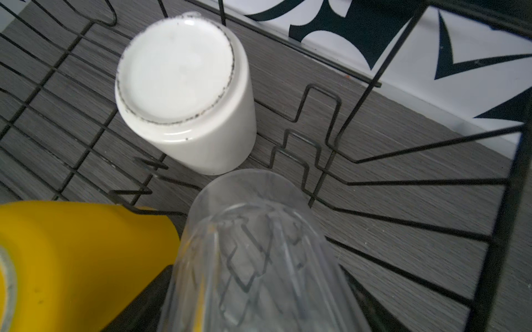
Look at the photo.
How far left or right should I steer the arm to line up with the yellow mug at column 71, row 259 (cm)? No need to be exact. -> 8 left
